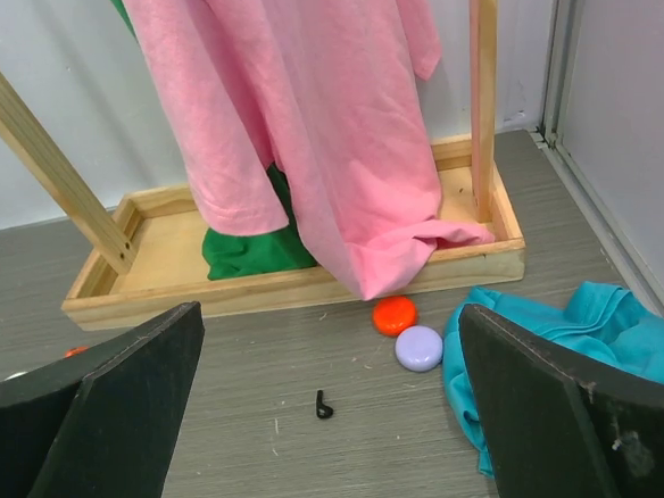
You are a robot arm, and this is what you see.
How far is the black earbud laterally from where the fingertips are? 0.8 centimeters to the left.
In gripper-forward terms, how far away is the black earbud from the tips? 8.3 centimeters.
